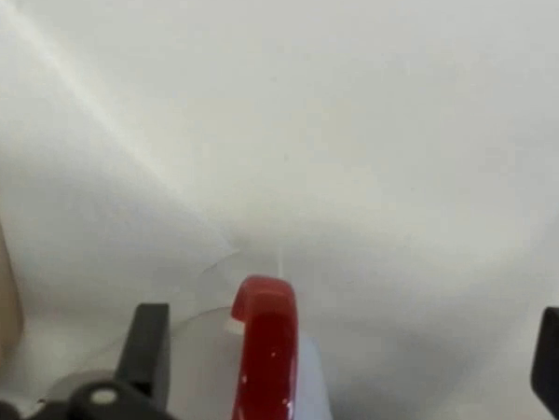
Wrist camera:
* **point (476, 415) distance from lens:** 31.8 centimetres
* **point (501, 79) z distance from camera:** 25.1 centimetres
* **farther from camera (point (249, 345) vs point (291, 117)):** point (291, 117)
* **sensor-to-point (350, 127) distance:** 25.7 centimetres
